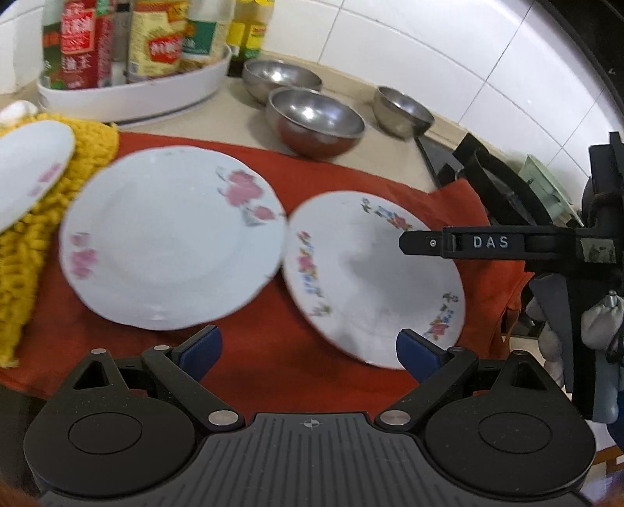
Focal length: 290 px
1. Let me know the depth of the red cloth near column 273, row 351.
Roughly 176 millimeters
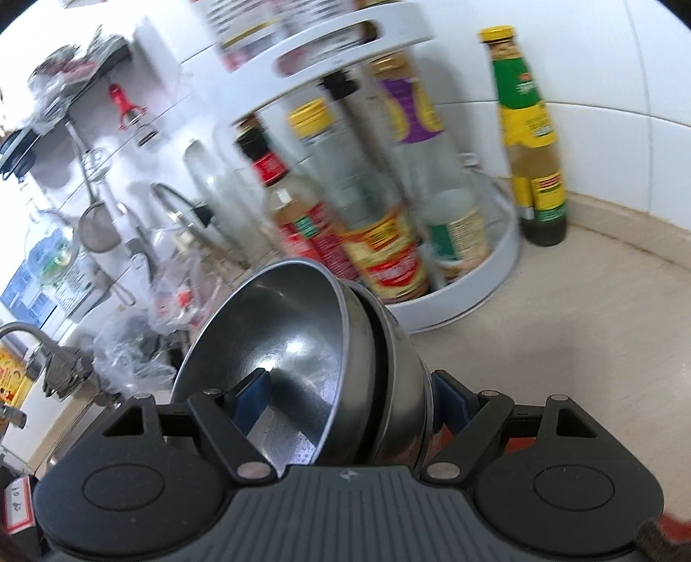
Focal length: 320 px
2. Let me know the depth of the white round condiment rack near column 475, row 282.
Roughly 306 millimeters
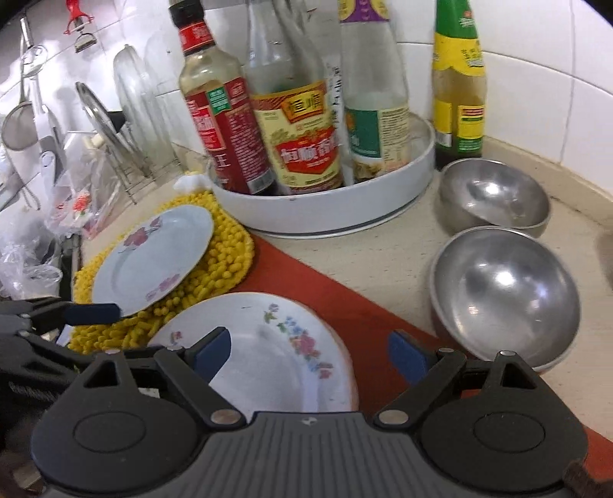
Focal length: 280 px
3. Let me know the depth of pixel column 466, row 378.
Roughly 80 millimeters
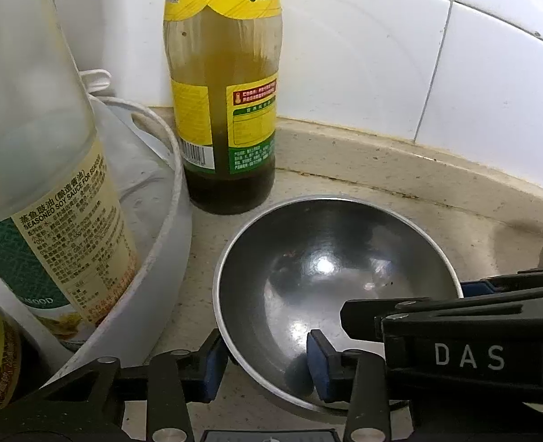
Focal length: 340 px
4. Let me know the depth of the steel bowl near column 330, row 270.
Roughly 173 millimeters
